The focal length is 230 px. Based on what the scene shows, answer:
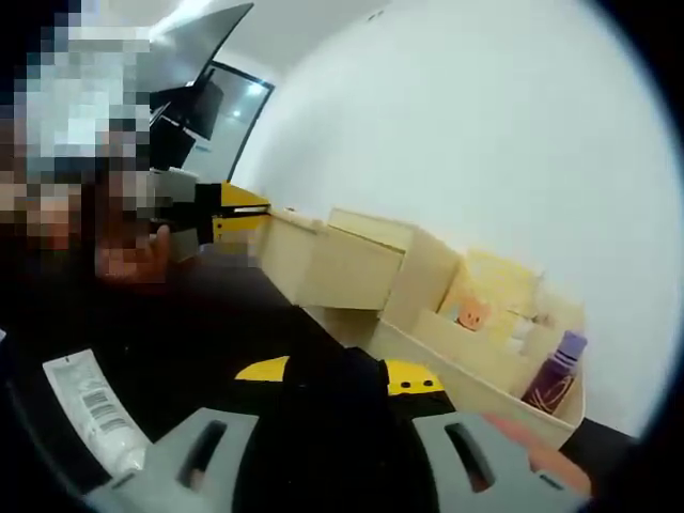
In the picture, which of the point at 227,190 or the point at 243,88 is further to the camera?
the point at 243,88

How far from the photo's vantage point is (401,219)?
470mm

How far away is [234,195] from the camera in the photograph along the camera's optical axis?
0.169 m

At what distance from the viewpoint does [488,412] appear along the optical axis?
0.350ft

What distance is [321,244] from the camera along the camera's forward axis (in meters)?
0.143

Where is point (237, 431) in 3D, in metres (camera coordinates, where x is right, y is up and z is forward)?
(-0.031, -0.053, 0.048)

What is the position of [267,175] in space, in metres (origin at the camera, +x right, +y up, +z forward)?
(-0.414, 0.463, 1.202)

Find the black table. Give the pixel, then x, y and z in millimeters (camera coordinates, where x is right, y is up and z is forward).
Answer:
[214, 321], at (-119, -62, 186)

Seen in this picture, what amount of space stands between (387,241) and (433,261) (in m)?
0.062

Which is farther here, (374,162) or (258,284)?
(374,162)

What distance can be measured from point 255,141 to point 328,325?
78.11 inches

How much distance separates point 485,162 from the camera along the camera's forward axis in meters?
0.337

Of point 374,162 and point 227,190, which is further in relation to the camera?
point 374,162

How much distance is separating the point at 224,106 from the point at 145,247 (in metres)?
2.591

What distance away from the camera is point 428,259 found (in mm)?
225

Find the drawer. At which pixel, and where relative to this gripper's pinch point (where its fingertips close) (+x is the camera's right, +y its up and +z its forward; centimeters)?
[322,261], offset (-2.3, 5.2, 1.9)

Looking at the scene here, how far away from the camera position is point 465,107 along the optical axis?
374 mm

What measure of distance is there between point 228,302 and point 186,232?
0.366 ft

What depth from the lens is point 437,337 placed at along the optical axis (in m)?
0.220
